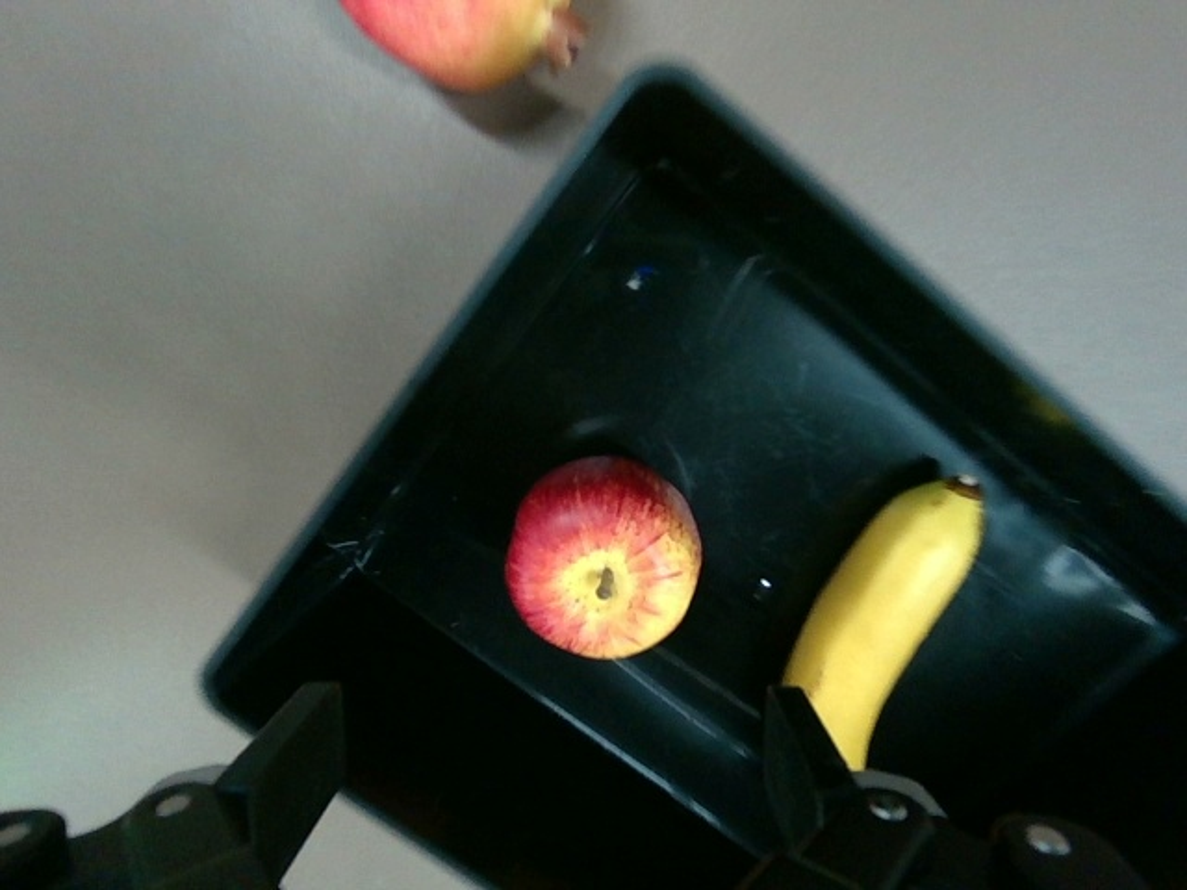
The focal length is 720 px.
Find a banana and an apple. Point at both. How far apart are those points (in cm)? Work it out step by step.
Banana: at (889, 597), depth ≈ 27.4 cm
Apple: at (603, 559), depth ≈ 24.7 cm
Difference in the image plane ≈ 11.1 cm
Depth difference = 27.4 - 24.7 = 2.7 cm
Straight-line distance = sqrt(difference in the image plane^2 + depth difference^2) = sqrt(11.1^2 + 2.7^2) = 11.4 cm
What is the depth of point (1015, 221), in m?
0.271
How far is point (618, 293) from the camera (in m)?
0.288
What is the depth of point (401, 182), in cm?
28.2
